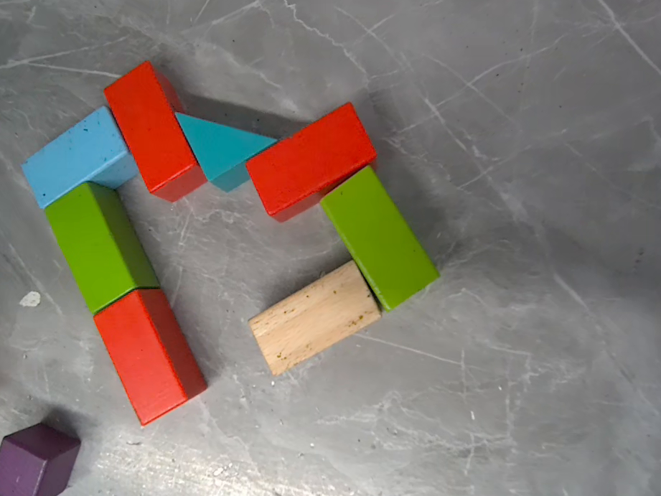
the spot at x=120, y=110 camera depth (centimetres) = 25
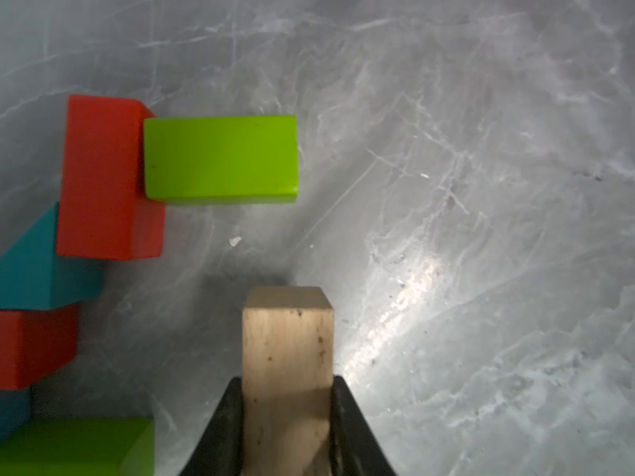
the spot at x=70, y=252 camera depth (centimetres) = 9
